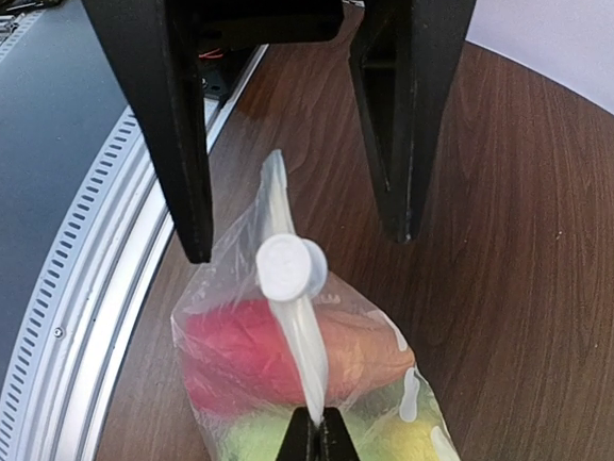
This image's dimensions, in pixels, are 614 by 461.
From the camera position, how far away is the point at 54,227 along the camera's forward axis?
1.063 ft

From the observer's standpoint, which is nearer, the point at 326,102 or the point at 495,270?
the point at 495,270

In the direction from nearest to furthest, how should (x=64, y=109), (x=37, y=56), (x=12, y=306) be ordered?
(x=12, y=306) < (x=64, y=109) < (x=37, y=56)

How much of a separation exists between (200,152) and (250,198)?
0.26m

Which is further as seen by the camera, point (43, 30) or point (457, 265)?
point (43, 30)

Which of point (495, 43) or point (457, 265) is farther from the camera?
point (495, 43)

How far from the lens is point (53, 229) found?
323mm

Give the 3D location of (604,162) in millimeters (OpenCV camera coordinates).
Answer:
(443, -102, 403)

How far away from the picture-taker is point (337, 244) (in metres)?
0.34

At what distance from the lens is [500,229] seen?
0.35 m

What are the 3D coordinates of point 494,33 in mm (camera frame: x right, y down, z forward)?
(304, -321, 472)

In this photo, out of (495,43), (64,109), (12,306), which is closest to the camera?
(12,306)

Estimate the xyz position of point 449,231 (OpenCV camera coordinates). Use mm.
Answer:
(145, 1, 348)

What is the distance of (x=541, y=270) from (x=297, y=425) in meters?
0.37

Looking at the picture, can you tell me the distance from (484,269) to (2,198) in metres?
0.56

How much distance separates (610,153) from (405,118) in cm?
56.2

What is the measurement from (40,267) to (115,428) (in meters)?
0.18

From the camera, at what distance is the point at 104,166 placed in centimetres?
35.1

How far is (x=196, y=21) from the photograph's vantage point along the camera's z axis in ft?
0.32

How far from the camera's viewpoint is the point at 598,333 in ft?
1.04

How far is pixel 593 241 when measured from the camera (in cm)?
35.6

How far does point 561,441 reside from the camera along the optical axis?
0.900 feet

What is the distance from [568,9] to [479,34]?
0.528 ft
